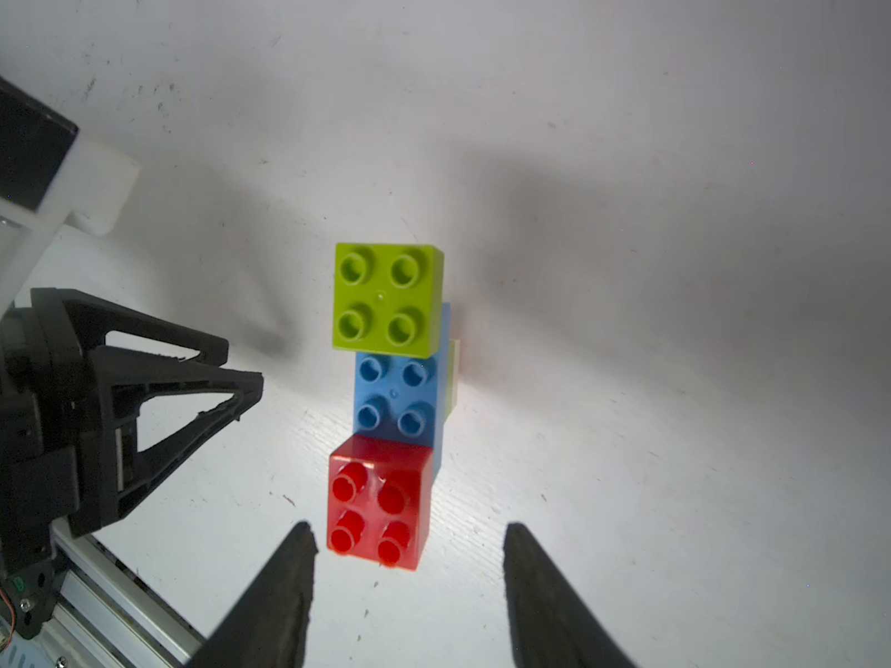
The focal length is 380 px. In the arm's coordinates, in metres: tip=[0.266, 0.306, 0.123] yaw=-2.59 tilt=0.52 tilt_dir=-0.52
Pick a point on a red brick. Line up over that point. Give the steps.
Red brick: at (377, 500)
Where the gripper would land: (413, 518)
Gap right in the picture ≈ -0.010 m
Gap up in the picture ≈ 0.005 m
Picture right, in the arm's axes = (cos(yaw), sin(yaw)) = (cos(-2.59), sin(-2.59)) = (-0.852, -0.524)
Picture up, in the arm's axes = (-sin(yaw), cos(yaw)) = (0.524, -0.852)
Move = gap right · picture right + gap up · picture up = -0.010 · (-0.852, -0.524) + 0.005 · (0.524, -0.852) = (0.011, 0.001) m
Goal = tip + move = (0.266, 0.306) + (0.011, 0.001) = (0.277, 0.307) m
Length of the move = √(0.011² + 0.001²) = 0.011 m
Lined up to begin with (within 0.02 m)? 0.011 < 0.02, so yes
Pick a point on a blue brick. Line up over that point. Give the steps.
Blue brick: at (399, 399)
Where the gripper would land: (413, 518)
Gap right in the picture ≈ -0.008 m
Gap up in the picture ≈ 0.031 m
Picture right, in the arm's axes = (cos(yaw), sin(yaw)) = (cos(-2.59), sin(-2.59)) = (-0.852, -0.524)
Picture up, in the arm's axes = (-sin(yaw), cos(yaw)) = (0.524, -0.852)
Move = gap right · picture right + gap up · picture up = -0.008 · (-0.852, -0.524) + 0.031 · (0.524, -0.852) = (0.023, -0.022) m
Goal = tip + move = (0.266, 0.306) + (0.023, -0.022) = (0.289, 0.284) m
Length of the move = √(0.023² + (-0.022)²) = 0.032 m
Lined up to begin with (within 0.02 m)? 0.032 ≥ 0.02, so no
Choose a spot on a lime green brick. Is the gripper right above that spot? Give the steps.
Lime green brick: at (390, 298)
Where the gripper would land: (413, 518)
Gap right in the picture ≈ -0.006 m
Gap up in the picture ≈ 0.060 m
Picture right, in the arm's axes = (cos(yaw), sin(yaw)) = (cos(-2.59), sin(-2.59)) = (-0.852, -0.524)
Picture up, in the arm's axes = (-sin(yaw), cos(yaw)) = (0.524, -0.852)
Move = gap right · picture right + gap up · picture up = -0.006 · (-0.852, -0.524) + 0.060 · (0.524, -0.852) = (0.037, -0.048) m
Goal = tip + move = (0.266, 0.306) + (0.037, -0.048) = (0.303, 0.258) m
Length of the move = √(0.037² + (-0.048)²) = 0.061 m
Lined up (within 0.02 m)? 0.061 ≥ 0.02, so no
